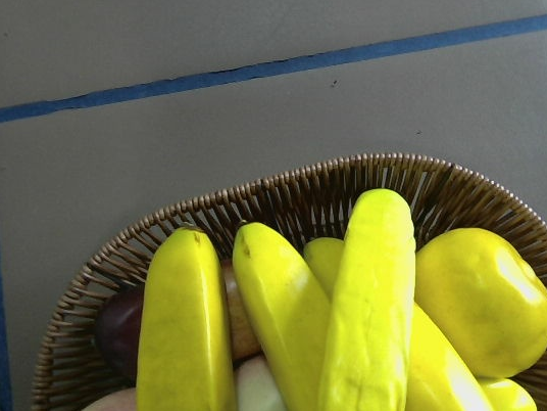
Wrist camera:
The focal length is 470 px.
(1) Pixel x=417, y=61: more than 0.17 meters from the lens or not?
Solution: yes
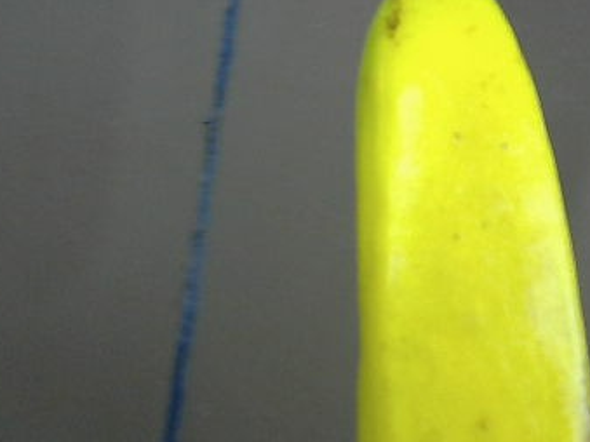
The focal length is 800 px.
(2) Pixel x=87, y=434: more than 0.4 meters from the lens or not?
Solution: yes
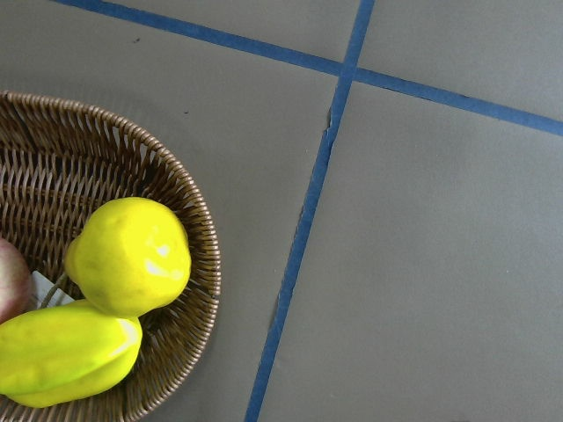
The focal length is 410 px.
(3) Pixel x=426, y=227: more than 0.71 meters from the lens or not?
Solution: no
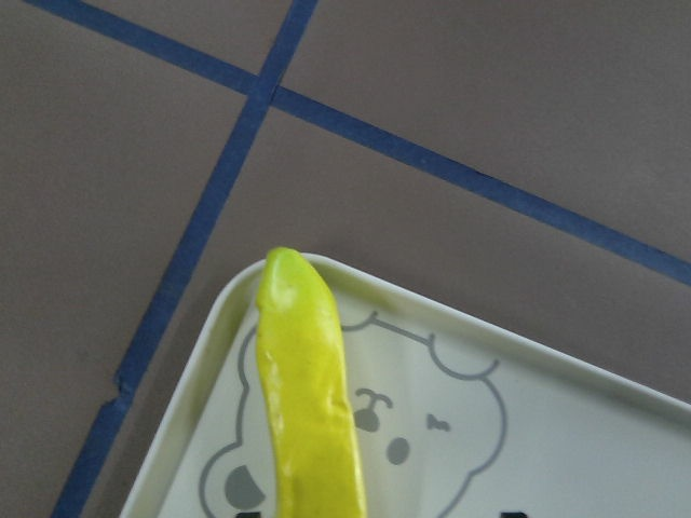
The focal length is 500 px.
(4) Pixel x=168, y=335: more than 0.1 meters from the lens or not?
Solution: yes
